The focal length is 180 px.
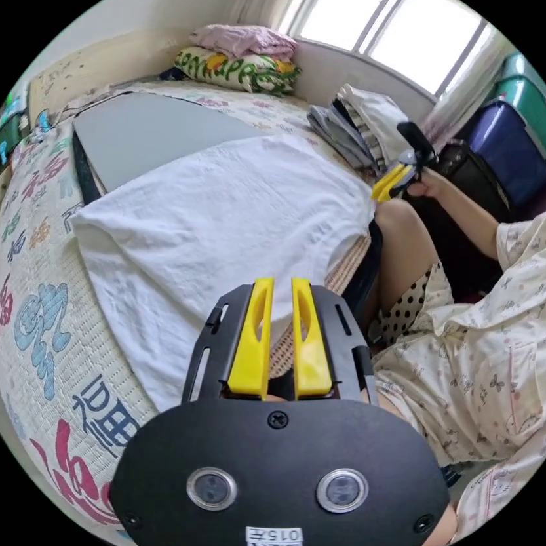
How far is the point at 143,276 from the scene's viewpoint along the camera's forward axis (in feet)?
0.701

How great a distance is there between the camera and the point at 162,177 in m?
0.301

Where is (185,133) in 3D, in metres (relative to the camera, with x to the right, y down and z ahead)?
(-0.248, -0.387, 0.395)

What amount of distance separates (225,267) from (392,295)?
0.461 metres

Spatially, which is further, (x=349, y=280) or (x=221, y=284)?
(x=349, y=280)

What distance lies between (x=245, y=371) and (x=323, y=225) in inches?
12.85

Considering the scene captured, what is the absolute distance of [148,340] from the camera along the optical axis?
0.594 ft

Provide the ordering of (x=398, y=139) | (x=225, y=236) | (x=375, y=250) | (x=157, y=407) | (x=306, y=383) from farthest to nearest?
1. (x=398, y=139)
2. (x=375, y=250)
3. (x=225, y=236)
4. (x=157, y=407)
5. (x=306, y=383)

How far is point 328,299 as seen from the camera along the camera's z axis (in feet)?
0.322

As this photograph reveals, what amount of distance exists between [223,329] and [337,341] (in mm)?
53

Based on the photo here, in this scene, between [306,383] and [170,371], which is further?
[170,371]

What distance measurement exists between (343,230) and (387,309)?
0.299m

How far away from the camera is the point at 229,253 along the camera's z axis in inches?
10.36

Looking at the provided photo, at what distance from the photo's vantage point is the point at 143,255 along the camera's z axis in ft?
0.740

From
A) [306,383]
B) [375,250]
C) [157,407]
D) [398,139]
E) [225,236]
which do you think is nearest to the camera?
[306,383]

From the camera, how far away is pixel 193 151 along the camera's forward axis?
1.169ft

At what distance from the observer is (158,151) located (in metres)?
0.337

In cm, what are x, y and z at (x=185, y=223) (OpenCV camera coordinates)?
(-13.8, -7.7, 26.7)

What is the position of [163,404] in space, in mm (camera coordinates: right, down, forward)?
(-126, 147, 155)

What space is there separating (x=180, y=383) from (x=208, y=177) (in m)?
0.346

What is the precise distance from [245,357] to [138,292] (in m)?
0.209

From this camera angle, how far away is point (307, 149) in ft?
1.694

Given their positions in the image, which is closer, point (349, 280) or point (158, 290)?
point (158, 290)
